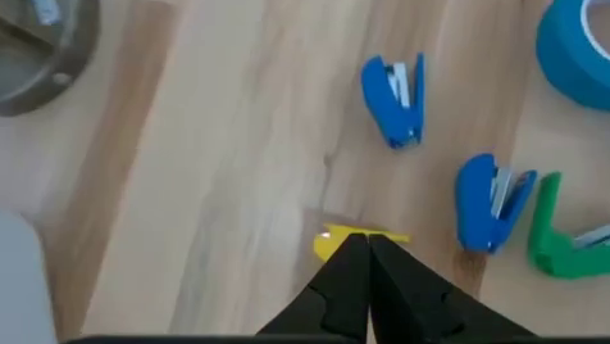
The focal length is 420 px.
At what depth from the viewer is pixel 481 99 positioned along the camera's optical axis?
184mm

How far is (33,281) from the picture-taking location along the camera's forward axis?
7.93 inches

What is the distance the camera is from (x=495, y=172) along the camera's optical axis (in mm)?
166

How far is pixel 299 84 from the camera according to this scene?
0.664 feet

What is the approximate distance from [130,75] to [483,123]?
0.178m

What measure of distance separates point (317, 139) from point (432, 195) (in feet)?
0.194

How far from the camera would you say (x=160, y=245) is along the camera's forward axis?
0.204 m

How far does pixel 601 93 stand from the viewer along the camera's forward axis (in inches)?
6.18

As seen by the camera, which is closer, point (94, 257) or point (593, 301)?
point (593, 301)

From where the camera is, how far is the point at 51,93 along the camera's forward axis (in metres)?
0.224

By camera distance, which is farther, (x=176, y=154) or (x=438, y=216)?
(x=176, y=154)

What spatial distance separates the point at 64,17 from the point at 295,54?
118 millimetres

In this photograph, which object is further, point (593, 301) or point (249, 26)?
point (249, 26)

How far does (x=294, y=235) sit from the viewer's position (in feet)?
0.629

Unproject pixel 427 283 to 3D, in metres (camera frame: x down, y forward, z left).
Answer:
(0.020, 0.075, -0.023)

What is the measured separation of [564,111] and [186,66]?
0.181 metres

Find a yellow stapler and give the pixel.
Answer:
(337, 239)

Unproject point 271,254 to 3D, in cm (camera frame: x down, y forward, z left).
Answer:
(3.8, 19.3, 1.5)
